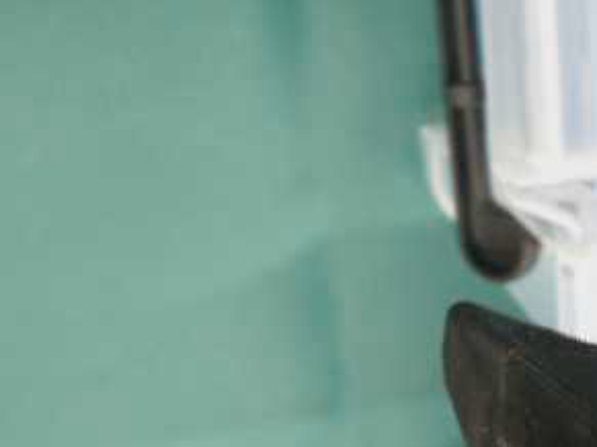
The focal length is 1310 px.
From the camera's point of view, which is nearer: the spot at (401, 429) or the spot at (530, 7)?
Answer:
spot at (530, 7)
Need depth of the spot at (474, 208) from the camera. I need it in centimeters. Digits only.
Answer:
32.0
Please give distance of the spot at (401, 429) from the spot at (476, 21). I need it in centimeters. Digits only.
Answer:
17.8
